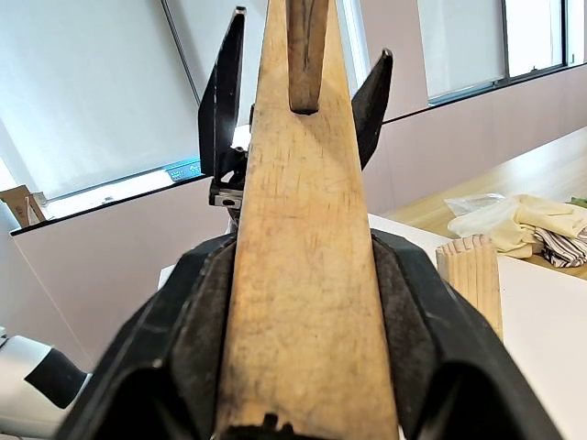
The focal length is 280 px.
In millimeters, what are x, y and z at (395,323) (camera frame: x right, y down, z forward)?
(23, 22, 66)

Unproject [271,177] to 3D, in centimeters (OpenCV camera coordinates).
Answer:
(-0.9, -1.8, 9.3)

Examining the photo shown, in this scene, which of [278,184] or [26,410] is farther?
[26,410]

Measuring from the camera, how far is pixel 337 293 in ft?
0.243

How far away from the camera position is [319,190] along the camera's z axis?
9.2 centimetres

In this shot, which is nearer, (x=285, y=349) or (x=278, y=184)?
(x=285, y=349)

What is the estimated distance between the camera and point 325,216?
87 mm

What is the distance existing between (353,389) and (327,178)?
6.2cm

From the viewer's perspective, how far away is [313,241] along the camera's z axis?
0.082m

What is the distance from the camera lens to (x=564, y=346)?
349 millimetres

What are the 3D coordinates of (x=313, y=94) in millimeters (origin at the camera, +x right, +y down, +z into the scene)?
(5, -50, 102)

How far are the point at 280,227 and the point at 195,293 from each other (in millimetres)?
32

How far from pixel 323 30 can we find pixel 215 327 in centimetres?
9.2

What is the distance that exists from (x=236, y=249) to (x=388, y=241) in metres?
0.045

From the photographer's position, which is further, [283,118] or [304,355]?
[283,118]

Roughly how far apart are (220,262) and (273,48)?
11.0cm

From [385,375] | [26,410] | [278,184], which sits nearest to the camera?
[385,375]

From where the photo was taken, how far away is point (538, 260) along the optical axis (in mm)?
522

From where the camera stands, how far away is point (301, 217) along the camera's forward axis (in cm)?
8.6

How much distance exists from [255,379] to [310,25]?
99 millimetres

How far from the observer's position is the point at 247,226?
8.3 cm

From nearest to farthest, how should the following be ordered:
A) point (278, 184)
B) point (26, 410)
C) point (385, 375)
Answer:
1. point (385, 375)
2. point (278, 184)
3. point (26, 410)

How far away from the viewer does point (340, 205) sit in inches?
3.53
